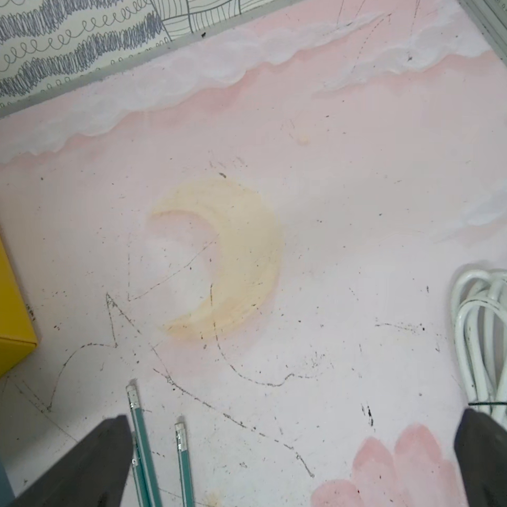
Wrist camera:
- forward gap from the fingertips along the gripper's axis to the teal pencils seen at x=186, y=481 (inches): 4
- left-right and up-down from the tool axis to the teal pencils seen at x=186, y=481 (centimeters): left 8, then down 19
